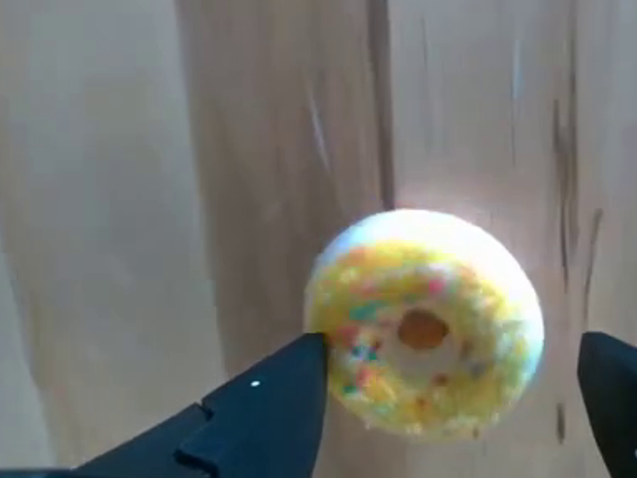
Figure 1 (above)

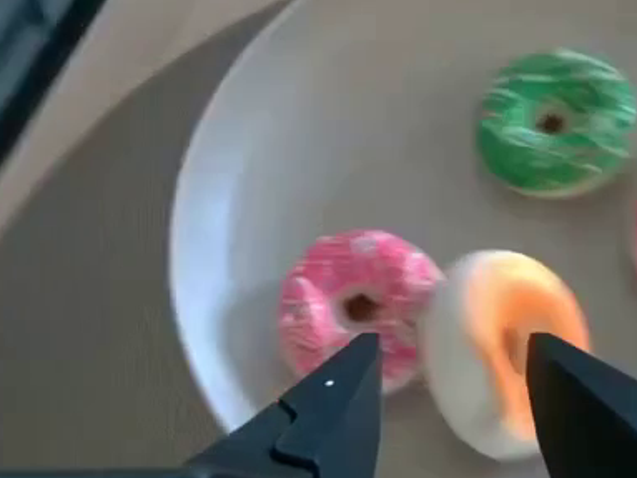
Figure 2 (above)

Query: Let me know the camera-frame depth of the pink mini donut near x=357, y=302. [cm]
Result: 15.6
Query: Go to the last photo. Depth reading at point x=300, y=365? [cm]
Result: 15.6
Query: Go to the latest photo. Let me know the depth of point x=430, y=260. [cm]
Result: 15.3
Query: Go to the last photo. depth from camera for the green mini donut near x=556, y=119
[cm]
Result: 16.4
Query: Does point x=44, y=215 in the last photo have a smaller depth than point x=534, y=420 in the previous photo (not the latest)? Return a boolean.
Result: False
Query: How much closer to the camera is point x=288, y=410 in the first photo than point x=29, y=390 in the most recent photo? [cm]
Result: 12.7
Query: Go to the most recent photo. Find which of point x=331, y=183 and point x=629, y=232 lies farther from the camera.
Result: point x=331, y=183
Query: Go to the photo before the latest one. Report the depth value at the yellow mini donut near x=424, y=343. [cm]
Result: 11.0
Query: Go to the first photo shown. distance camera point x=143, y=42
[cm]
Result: 12.9
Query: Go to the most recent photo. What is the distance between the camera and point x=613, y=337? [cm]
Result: 13.9
